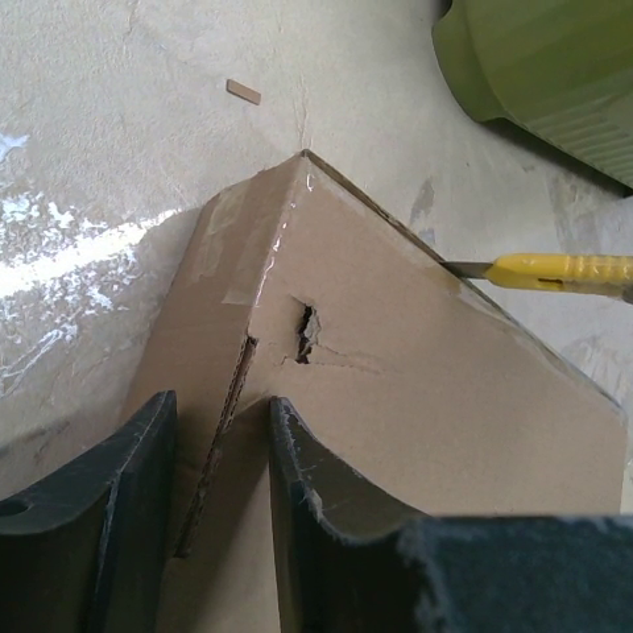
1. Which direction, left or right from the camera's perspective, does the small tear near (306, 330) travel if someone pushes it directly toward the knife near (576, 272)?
right
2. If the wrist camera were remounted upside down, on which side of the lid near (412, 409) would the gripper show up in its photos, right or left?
right
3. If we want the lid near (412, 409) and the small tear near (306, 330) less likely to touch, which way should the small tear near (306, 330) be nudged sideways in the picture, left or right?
left
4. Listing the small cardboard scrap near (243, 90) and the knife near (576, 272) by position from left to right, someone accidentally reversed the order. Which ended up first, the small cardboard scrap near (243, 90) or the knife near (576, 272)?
the knife
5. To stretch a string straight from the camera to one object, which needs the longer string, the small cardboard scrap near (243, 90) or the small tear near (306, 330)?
the small cardboard scrap
